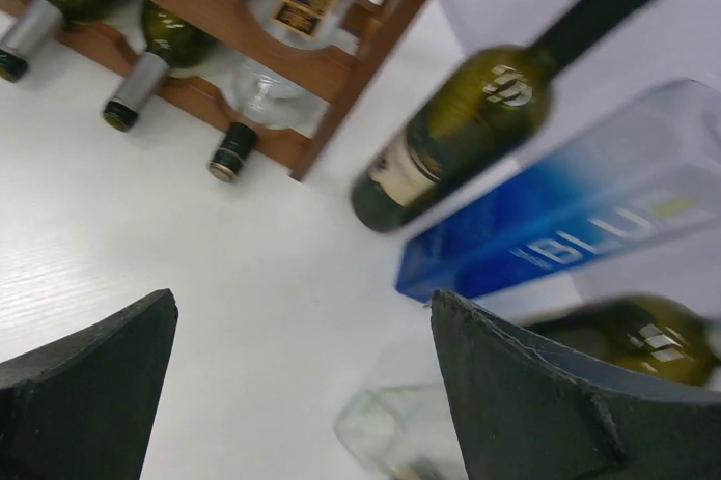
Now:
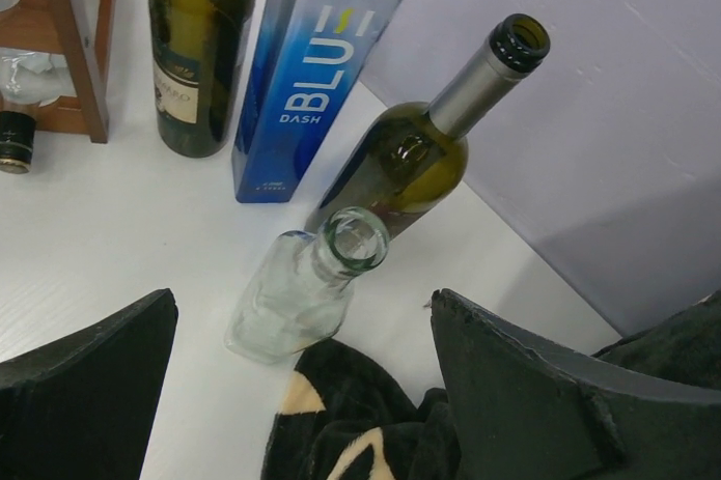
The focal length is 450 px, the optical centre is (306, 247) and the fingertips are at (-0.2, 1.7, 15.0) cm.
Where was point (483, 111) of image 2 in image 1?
out of view
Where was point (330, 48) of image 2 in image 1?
[629, 222]
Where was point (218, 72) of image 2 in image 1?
[454, 177]
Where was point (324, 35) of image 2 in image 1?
[635, 211]
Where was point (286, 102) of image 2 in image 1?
[534, 241]
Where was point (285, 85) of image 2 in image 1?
[548, 228]
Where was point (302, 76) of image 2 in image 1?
[573, 229]
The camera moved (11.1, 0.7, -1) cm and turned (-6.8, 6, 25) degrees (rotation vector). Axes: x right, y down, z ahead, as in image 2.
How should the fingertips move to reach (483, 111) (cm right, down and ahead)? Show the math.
Same point in image 1: out of view, so can't triangulate
Estimated depth ≈ 24.9 cm
Right of the camera = (x - centre x) · depth / focal length = (483 - 306) · 24.9 / 450 = 9.8 cm
Down from the camera = (y - centre y) · depth / focal length = (111 - 247) · 24.9 / 450 = -7.5 cm
From the fingertips = (right, down, depth) - fingertips = (9.8, -7.5, 24.9) - (-0.2, 1.7, 15.0) = (10.0, -9.2, 9.9) cm
Between the fingers? no
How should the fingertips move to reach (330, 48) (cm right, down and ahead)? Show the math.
Same point in image 1: (629, 222)
Lens distortion: small
With the camera's turn undone = (629, 222) rotated by (6.8, -6, -25) degrees = (522, 52)
Parallax in x = 522 - 330 = 192 px
Pixels from centre = 522 - 306 = 216 px
Depth = (focal length · move right - pixels from centre · move ahead) / parallax = (450 · 11.1 - 216 · (-1)) / 192 = (4995 - (-216)) / 192 = 5211 / 192 = 27.1 cm
Right of the camera = (x - centre x) · depth / focal length = (330 - 306) · 27.1 / 450 = 1.4 cm
Down from the camera = (y - centre y) · depth / focal length = (48 - 247) · 27.1 / 450 = -12.0 cm
From the fingertips = (right, down, depth) - fingertips = (1.4, -12.0, 27.1) - (-0.2, 1.7, 15.0) = (1.6, -13.7, 12.1) cm
Between the fingers? no
